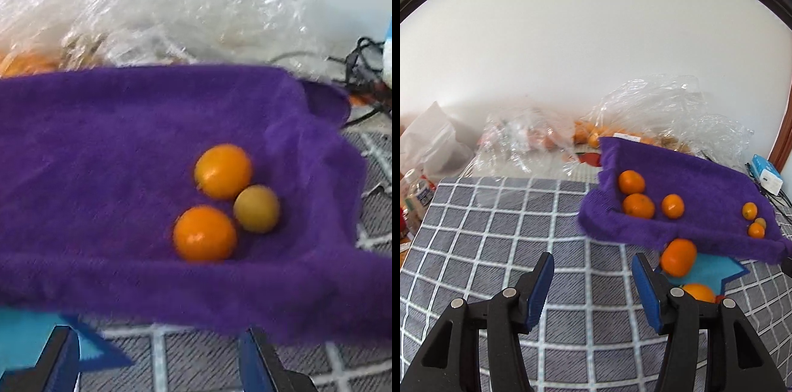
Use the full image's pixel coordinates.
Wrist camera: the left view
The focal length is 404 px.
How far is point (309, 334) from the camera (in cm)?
18.3
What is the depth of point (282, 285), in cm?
17.2
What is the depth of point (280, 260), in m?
0.214
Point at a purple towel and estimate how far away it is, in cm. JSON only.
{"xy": [99, 154], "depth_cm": 29.4}
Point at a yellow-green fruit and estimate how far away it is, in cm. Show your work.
Location: (255, 207)
Endpoints: (256, 185), (256, 233)
Span in the image = 233 - 185 = 48 px
Physical span: about 2.7 cm
Depth = focal length * physical span / span in the image = 404 * 2.7 / 48 = 22.7 cm
